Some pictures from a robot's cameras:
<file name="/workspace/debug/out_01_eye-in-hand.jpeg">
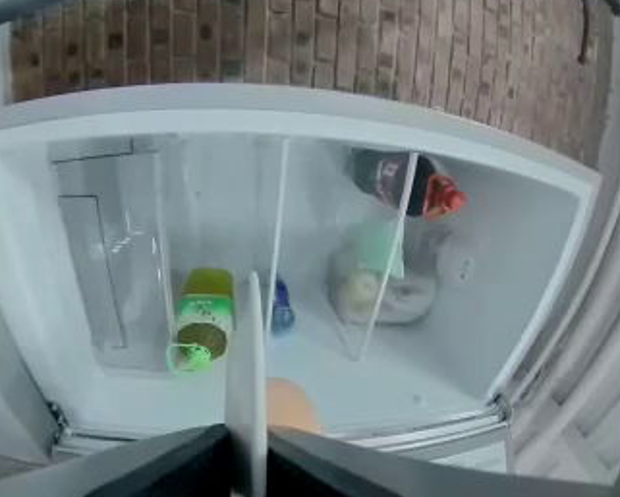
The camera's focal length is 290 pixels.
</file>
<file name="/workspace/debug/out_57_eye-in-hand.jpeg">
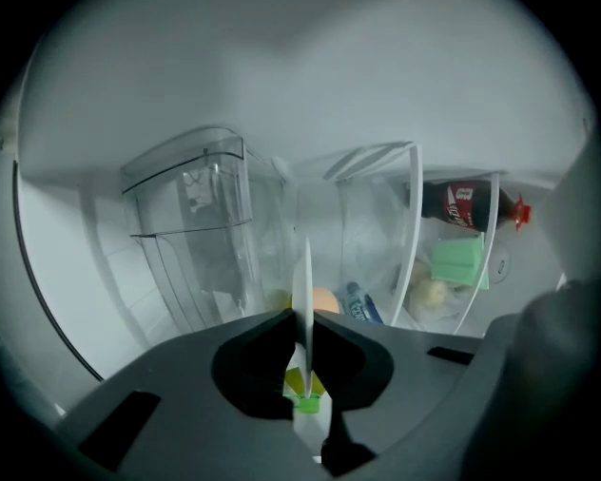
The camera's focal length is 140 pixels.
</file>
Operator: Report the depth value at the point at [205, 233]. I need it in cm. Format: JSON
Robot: {"value_cm": 9.9}
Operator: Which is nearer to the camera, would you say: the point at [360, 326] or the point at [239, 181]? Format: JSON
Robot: {"value": "point at [360, 326]"}
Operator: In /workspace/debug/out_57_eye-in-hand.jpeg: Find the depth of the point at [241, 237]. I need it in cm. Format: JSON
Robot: {"value_cm": 11.3}
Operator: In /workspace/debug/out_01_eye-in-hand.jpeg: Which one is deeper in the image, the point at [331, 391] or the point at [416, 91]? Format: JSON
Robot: {"value": "point at [416, 91]"}
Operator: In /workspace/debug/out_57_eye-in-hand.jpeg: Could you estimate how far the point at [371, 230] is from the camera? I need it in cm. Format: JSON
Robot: {"value_cm": 41.5}
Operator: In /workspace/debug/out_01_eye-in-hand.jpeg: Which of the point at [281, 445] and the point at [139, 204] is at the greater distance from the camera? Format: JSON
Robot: {"value": "point at [139, 204]"}
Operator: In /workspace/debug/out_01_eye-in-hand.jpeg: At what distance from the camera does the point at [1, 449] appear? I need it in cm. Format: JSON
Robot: {"value_cm": 22.4}
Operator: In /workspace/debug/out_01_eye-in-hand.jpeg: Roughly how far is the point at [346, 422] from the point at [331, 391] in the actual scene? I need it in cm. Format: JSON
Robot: {"value_cm": 7.1}
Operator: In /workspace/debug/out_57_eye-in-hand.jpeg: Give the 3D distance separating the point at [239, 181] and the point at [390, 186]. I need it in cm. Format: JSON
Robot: {"value_cm": 42.8}
